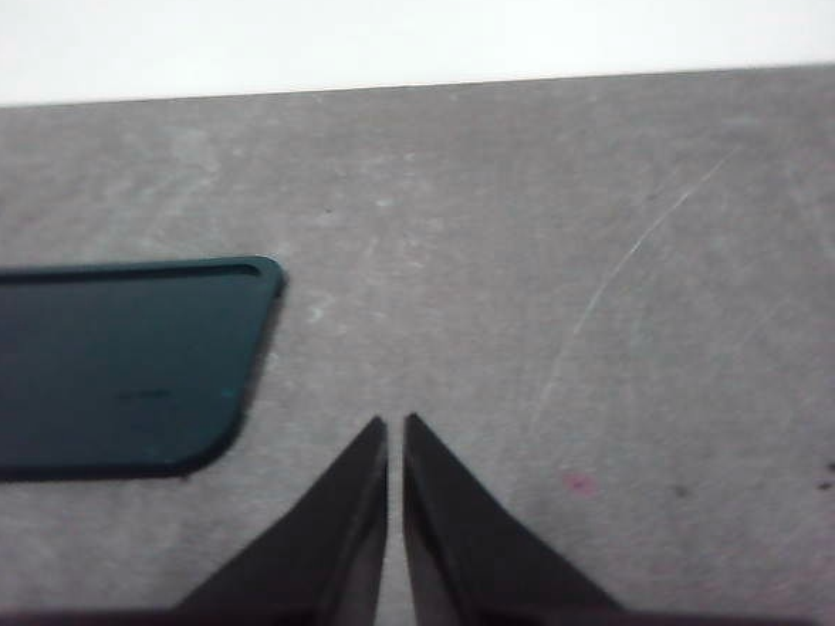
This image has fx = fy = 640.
<question>what's the side-to-side gap from the fingers to the plate seen at [84, 372]
Round it. Answer in a sentence.</question>
<answer>The lateral offset of the plate seen at [84, 372] from the gripper fingertips is 6 in left.</answer>
